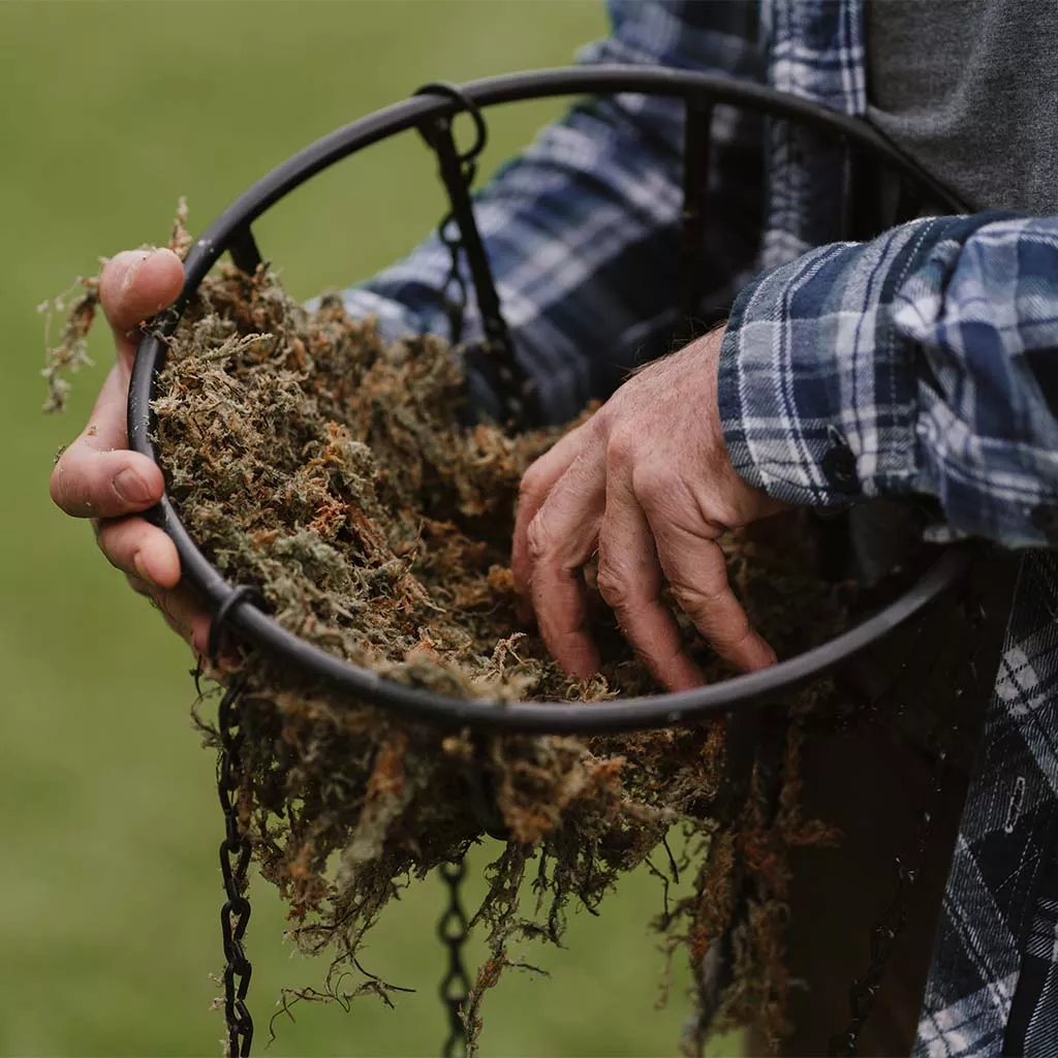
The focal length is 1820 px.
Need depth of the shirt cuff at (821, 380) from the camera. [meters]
0.666 meters.
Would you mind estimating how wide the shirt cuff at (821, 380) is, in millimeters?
73 millimeters.
